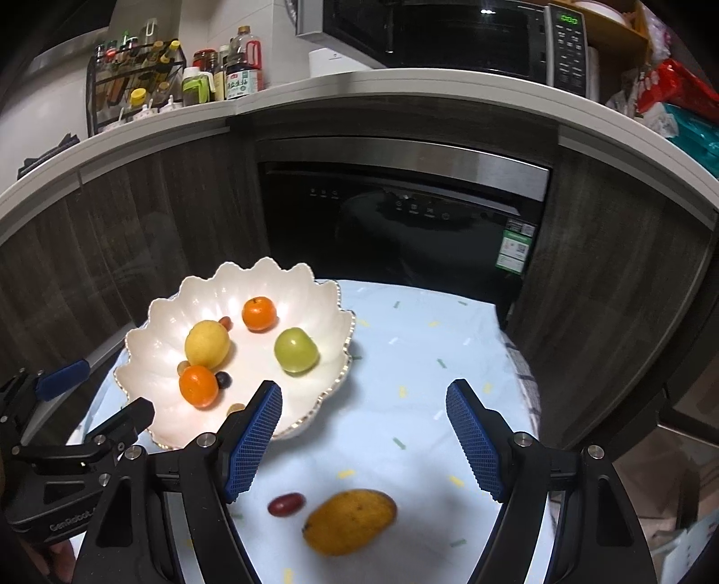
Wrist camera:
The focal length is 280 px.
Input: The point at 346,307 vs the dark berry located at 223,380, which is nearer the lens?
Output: The dark berry located at 223,380.
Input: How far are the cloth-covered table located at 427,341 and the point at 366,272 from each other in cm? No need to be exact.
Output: 26 centimeters.
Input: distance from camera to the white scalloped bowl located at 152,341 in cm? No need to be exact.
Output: 28 centimeters.
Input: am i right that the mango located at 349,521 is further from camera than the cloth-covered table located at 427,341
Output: No.
